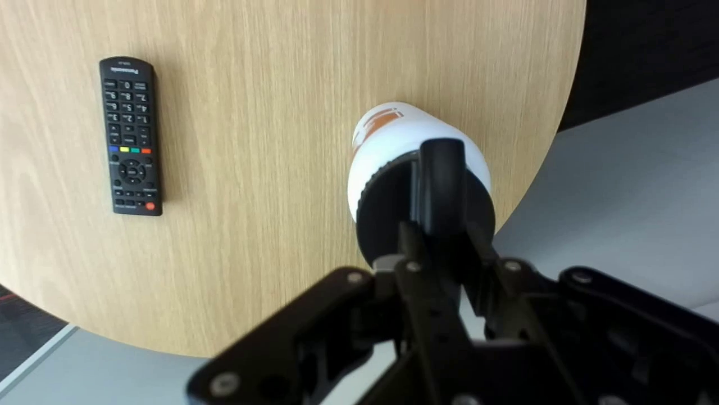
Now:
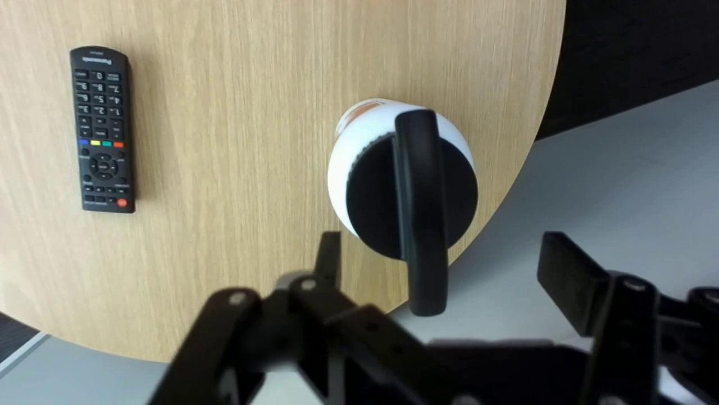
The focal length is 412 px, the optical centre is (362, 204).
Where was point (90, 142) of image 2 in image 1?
[119, 148]
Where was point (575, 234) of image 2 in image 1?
[594, 232]
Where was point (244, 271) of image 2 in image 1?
[266, 270]
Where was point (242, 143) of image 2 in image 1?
[263, 147]
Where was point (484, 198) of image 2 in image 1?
[501, 204]
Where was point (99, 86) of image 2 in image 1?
[127, 95]
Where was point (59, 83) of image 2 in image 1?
[89, 92]
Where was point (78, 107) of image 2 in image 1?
[108, 115]
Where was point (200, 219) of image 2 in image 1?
[224, 220]
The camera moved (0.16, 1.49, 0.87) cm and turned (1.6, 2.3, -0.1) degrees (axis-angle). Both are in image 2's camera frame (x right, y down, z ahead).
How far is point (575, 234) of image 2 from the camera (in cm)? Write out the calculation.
Match in image 1: (594, 232)
Lens distortion: small
Corrected for the turn = (594, 232) rotated by (-1.6, -2.3, 0.1) degrees = (573, 243)
Parallax in y = 243 - 234 = 9 px, too small to triangulate
Depth ~ 59.7 cm
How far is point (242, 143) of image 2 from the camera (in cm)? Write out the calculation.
Match in image 1: (263, 147)
Lens distortion: small
Corrected for the turn = (263, 147) rotated by (-1.6, -2.3, 0.1) degrees = (246, 158)
Parallax in y = 158 - 143 = 15 px
Pixels from centre = 158 - 204 = -46 px
Depth = (focal length * move down - pixels from centre * move ahead) / parallax = (412 * 1.49 - (-46) * 0.87) / 15 = (613.88 - (-40.02)) / 15 = 653.9 / 15 = 43.6 cm
